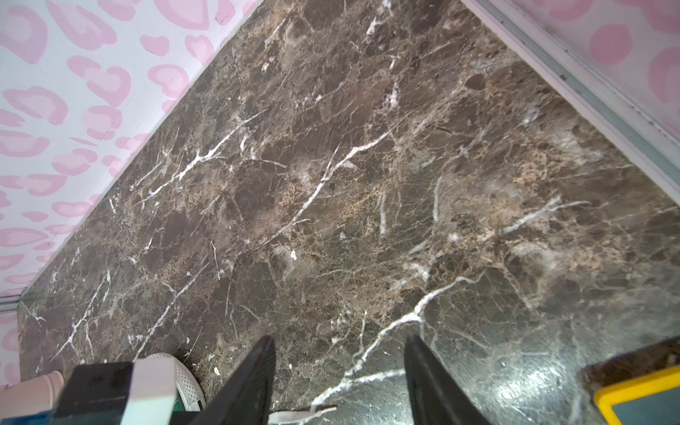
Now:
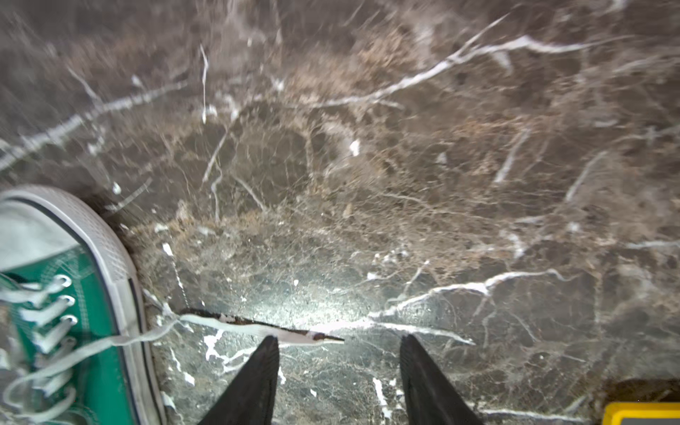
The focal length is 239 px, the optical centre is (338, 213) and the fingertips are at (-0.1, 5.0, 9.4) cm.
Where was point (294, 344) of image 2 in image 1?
[304, 423]
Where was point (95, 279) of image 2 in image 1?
[179, 406]
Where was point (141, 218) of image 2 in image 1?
[201, 355]
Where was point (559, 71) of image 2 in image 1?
[382, 151]
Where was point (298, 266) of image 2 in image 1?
[288, 352]
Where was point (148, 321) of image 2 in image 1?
out of view
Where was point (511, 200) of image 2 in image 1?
[398, 240]
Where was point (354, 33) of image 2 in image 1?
[273, 195]
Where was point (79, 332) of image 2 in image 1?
out of view
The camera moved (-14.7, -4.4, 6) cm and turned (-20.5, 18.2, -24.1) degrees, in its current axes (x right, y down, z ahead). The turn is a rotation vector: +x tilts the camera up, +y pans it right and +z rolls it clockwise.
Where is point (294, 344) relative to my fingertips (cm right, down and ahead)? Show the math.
Same point in image 1: (304, 423)
Lens distortion: small
With the camera's turn undone = (304, 423) rotated by (20.5, -18.2, 24.1) degrees = (173, 280)
Disparity in x = 173 − 294 = -121 px
Pixels from centre = 173 − 338 = -165 px
Depth = (focal length × move right − pixels from centre × move ahead) / disparity = (239 × (-14.7) − (-165) × 6) / (-121) = (-3513.3 − (-990)) / (-121) = -2523.3 / (-121) = 20.9 cm
Right of the camera ≈ -3.9 cm
Down from the camera ≈ 10.8 cm
Offset = (right, down, depth) − fingertips = (-3.9, 10.8, 20.9) − (-0.1, 5.0, 9.4) = (-3.8, 5.8, 11.5) cm
If I closed now, would that point be between the fingertips? no
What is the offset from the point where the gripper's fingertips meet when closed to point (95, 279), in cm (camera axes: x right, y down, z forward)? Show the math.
Same point in image 1: (179, 406)
Lens distortion: small
With the camera's turn undone = (179, 406) rotated by (20.5, -18.2, 24.1) degrees = (16, 231)
Disparity in x = 16 − 95 = -79 px
Pixels from centre = 16 − 338 = -322 px
Depth = (focal length × move right − pixels from centre × move ahead) / disparity = (239 × (-14.7) − (-322) × 6) / (-79) = (-3513.3 − (-1932)) / (-79) = -1581.3 / (-79) = 20.0 cm
Right of the camera ≈ -20.5 cm
Down from the camera ≈ 5.2 cm
Offset = (right, down, depth) − fingertips = (-20.5, 5.2, 20.0) − (-0.1, 5.0, 9.4) = (-20.4, 0.2, 10.6) cm
If I closed now, would that point be between the fingertips? no
